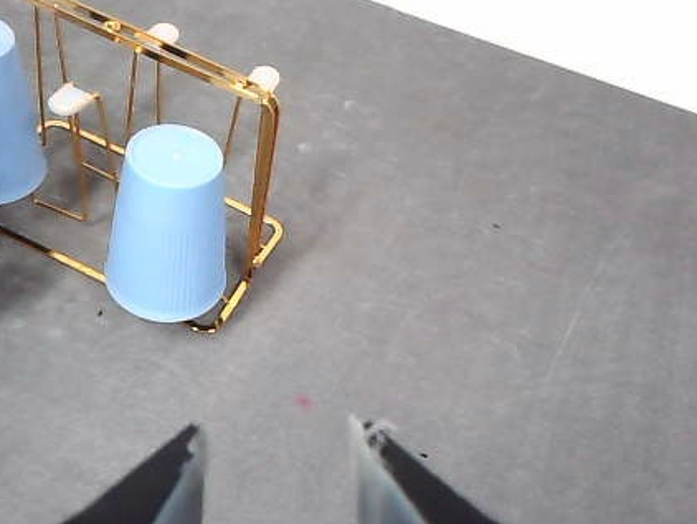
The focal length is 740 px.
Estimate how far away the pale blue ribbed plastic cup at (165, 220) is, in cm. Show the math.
Actual size ≈ 12.5 cm
Edges: (165, 124), (165, 321)
Size in pixels = 321 − 124 = 197 px
Depth = focal length × actual size / size in pixels = 740 × 12.5 / 197 = 47.0 cm
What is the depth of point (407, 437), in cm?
50.8
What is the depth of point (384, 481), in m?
0.11
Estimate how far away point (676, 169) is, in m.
0.74
